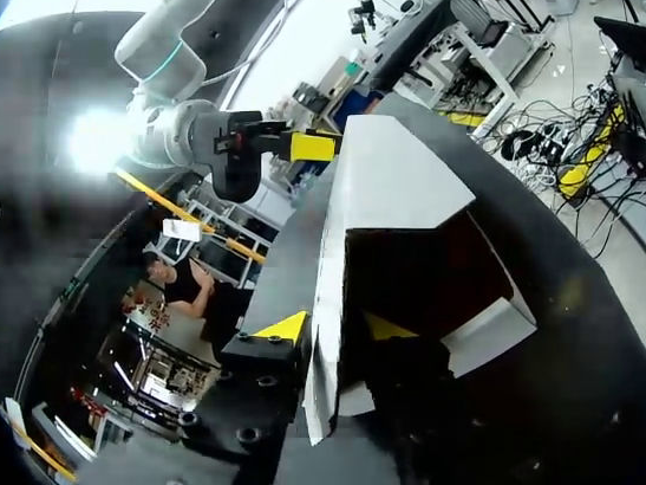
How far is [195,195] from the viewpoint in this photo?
3.933 metres

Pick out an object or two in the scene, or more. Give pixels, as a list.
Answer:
- box (400, 182)

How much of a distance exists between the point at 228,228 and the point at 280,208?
1.092 m

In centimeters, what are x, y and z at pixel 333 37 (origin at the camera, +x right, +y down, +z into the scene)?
(13.7, -365.3, 335.9)

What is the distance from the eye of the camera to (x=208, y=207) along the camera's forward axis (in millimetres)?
3985

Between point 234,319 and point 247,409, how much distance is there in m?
1.883

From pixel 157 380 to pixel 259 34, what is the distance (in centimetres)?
702.4

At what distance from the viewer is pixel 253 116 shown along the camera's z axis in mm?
267

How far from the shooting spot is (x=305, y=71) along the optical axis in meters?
3.864

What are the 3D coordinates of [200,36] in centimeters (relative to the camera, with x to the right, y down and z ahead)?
(-203.5, -319.5, 257.3)

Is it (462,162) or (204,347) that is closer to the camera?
(462,162)

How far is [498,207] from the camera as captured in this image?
0.129m

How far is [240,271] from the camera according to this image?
11.155ft

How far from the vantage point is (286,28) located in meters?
3.307

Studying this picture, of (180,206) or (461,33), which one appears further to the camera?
(180,206)

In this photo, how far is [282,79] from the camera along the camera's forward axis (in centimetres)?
400.5

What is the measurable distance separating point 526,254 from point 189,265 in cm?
214.0

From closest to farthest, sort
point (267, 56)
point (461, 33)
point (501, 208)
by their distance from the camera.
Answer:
point (501, 208) → point (461, 33) → point (267, 56)
